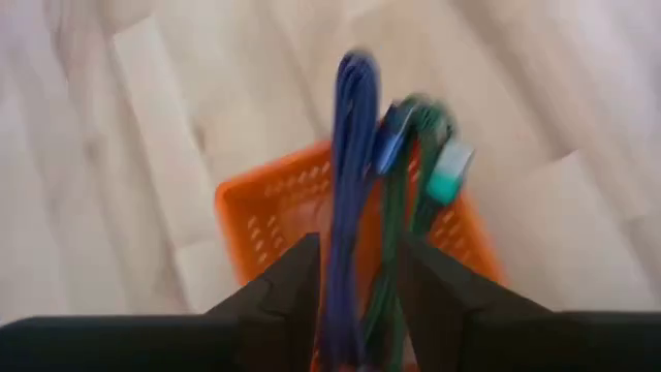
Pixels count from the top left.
(1) Sideways and up-down adjustment to point the claw at the teal plug?
Solution: Right: 4.0 cm, then up: 1.3 cm.
(2) How far are the fingers' ends from the basket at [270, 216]?
Solution: 9.9 cm.
(3) how far till the fingertips are even with the teal plug
Solution: 3.6 cm.
